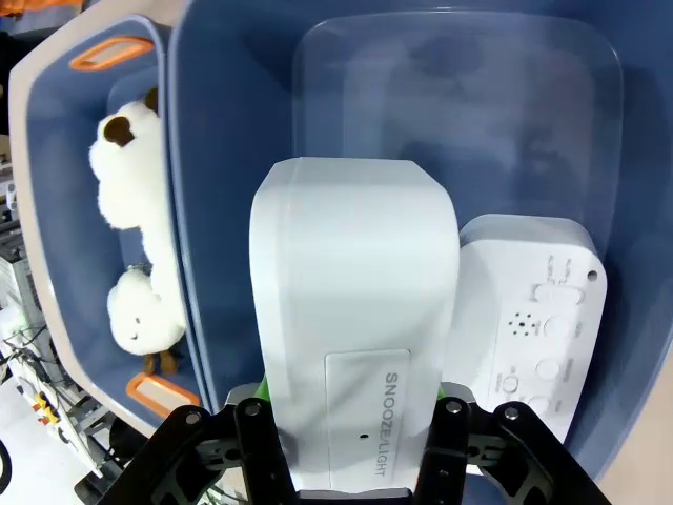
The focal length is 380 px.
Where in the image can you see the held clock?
(352,316)

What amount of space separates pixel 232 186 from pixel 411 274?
0.435ft

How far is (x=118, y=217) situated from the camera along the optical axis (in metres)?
0.20

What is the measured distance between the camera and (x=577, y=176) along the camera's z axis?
0.16m

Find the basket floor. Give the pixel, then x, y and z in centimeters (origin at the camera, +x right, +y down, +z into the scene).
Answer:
(462, 117), at (6.3, -7.2, 17.8)

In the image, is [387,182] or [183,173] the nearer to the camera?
[387,182]

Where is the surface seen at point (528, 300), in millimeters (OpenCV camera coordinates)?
(79, 17, 143)

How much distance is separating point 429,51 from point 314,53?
2.60 inches

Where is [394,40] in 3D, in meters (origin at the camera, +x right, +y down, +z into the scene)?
(0.030, -0.116, 0.177)

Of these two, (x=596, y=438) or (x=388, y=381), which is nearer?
(x=388, y=381)

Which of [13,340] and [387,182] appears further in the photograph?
[13,340]

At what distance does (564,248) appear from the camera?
5.19 inches

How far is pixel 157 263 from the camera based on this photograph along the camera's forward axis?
0.830ft

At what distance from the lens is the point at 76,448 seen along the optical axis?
1441mm

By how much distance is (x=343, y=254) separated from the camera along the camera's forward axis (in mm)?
80

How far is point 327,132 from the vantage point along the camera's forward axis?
212 mm

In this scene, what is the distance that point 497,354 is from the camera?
0.16m

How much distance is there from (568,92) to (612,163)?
0.04 meters
